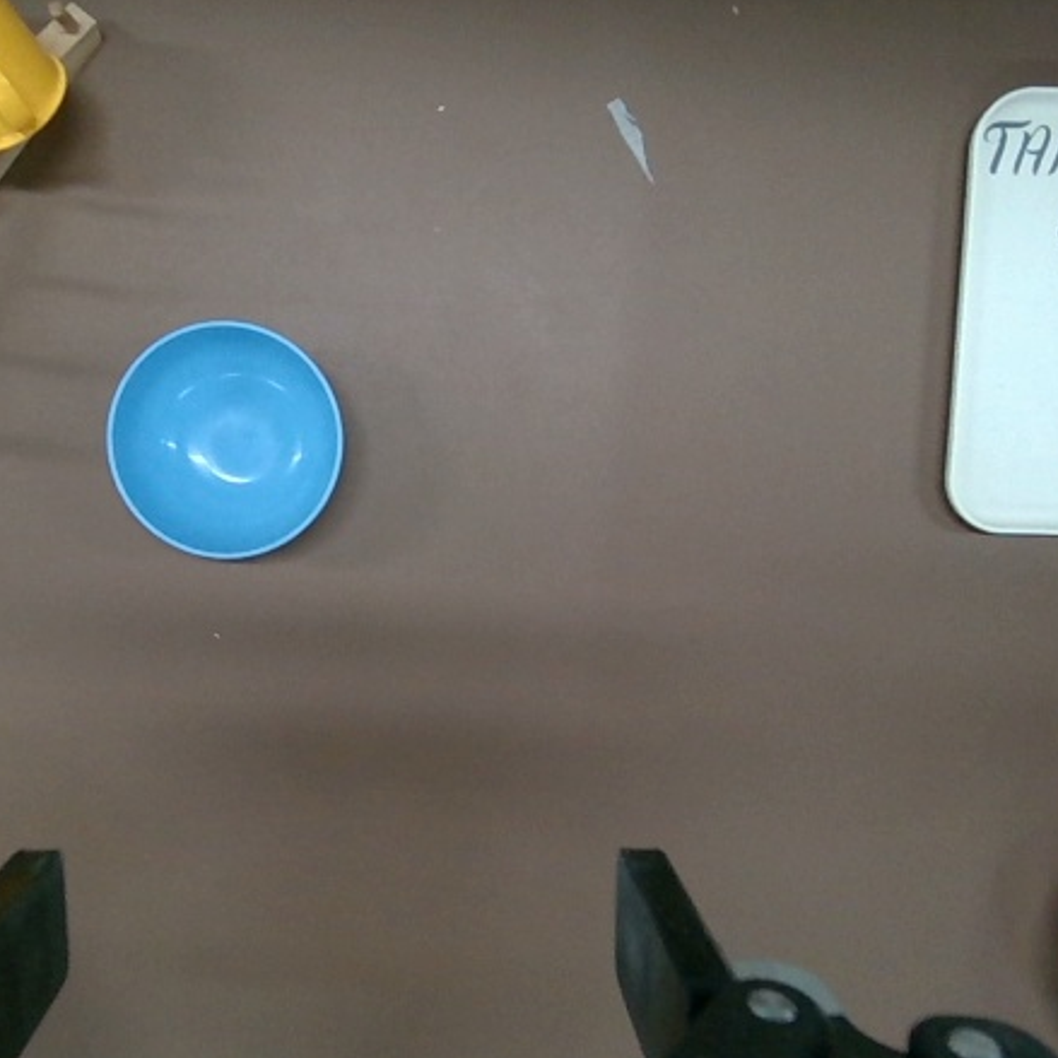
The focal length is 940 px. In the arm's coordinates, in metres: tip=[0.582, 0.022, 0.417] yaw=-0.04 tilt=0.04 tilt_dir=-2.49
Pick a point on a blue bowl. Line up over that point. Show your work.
Blue bowl: at (227, 420)
Where the gripper would land: (409, 539)
Gap right in the image ~ -0.108 m
Gap up in the image ~ 0.076 m
Image right, in the arm's axes = (cos(yaw), sin(yaw)) = (cos(-0.04), sin(-0.04)) = (0.999, -0.040)
Image up, in the arm's axes = (-sin(yaw), cos(yaw)) = (0.040, 0.999)
Move = gap right * image right + gap up * image up = -0.108 * (0.999, -0.040) + 0.076 * (0.040, 0.999) = (-0.105, 0.080) m
Goal = tip + move = (0.582, 0.022) + (-0.105, 0.080) = (0.477, 0.102) m
Length of the move = sqrt((-0.105)**2 + 0.080**2) = 0.132 m
Already lined up (within 0.02 m)? 0.132 >= 0.02, so no
